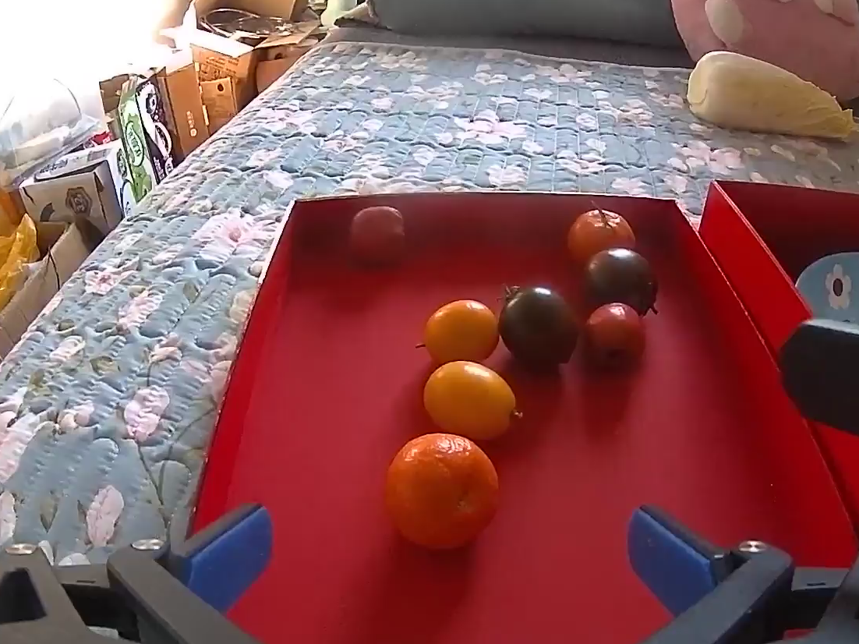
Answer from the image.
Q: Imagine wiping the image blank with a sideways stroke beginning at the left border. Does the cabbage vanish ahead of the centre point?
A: No.
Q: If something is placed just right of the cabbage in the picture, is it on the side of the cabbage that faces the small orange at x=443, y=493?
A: No.
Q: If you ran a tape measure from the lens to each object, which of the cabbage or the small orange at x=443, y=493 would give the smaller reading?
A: The small orange.
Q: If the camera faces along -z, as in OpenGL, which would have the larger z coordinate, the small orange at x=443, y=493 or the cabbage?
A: The small orange.
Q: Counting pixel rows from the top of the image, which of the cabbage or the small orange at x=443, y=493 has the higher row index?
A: The small orange.
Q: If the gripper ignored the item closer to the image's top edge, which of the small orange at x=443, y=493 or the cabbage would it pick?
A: The small orange.
